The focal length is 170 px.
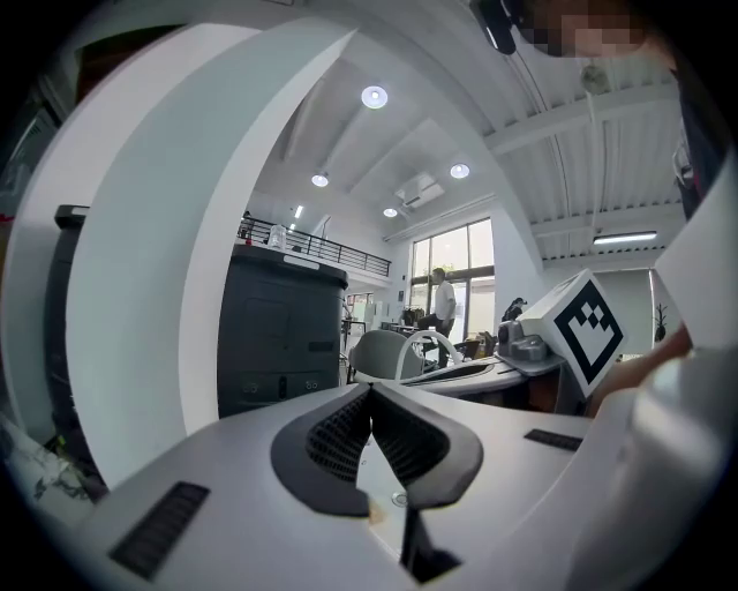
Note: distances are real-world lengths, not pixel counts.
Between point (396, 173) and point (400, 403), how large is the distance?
6.230 metres

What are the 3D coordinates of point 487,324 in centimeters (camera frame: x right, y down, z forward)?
(342.9, 79.5, 442.4)

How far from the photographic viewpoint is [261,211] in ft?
17.259

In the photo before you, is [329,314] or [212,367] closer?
[212,367]

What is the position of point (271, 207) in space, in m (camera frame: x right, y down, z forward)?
(-3.407, -3.189, 5.295)

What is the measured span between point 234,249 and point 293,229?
257.14 inches

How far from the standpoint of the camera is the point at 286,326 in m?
0.588

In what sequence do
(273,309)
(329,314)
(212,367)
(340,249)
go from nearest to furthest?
(212,367)
(273,309)
(329,314)
(340,249)

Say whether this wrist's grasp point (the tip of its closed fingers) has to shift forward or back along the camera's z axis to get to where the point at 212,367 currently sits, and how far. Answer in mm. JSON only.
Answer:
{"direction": "forward", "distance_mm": 184}

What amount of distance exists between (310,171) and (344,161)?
4.323 feet

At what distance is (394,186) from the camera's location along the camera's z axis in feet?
17.419

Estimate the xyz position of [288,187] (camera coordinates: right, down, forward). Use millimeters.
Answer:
(-2722, -3778, 5108)

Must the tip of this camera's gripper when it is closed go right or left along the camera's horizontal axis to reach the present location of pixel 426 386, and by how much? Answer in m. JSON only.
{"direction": "right", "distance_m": 0.038}

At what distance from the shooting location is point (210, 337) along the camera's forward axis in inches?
10.77

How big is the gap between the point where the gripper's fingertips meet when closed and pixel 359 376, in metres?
1.108

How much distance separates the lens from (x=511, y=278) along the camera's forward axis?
3798 millimetres

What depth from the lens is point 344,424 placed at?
76 mm

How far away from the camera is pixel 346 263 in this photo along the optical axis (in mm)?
6708

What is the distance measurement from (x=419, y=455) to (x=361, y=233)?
7332mm

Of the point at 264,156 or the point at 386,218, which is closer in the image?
the point at 264,156

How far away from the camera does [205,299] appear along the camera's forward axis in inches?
8.94

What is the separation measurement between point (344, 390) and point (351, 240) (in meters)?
7.027

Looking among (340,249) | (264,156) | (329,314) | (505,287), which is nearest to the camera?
(264,156)

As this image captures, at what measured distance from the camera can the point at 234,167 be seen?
0.191 meters

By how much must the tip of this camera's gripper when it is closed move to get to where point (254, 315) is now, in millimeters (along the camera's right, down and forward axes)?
(-390, 8, 413)

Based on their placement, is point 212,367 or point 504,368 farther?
point 212,367

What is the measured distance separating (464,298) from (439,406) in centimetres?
586.7
